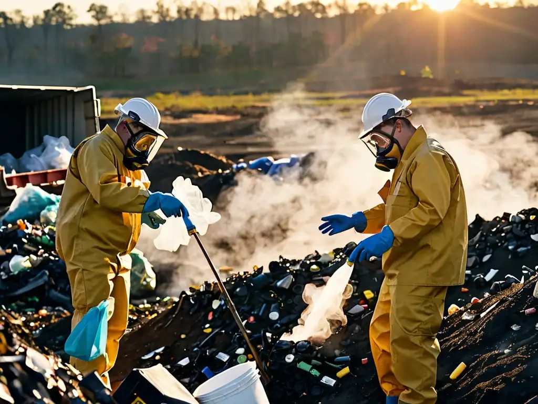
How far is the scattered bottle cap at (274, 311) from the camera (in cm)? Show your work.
Opposite edges: (275, 302), (273, 320)
True size: about 15.7 cm
Size in pixels = sqrt((275 - 273)^2 + (320 - 302)^2) = 18 px
Focal length: about 690 px
Depth = focal length * true size / size in pixels = 690 * 15.7 / 18 = 601.8 cm
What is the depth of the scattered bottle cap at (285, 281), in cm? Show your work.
Opposite edges: (276, 286), (292, 276)
True size: about 17.2 cm
Size in pixels = sqrt((292 - 276)^2 + (286 - 276)^2) = 19 px
Depth = focal length * true size / size in pixels = 690 * 17.2 / 19 = 624.6 cm
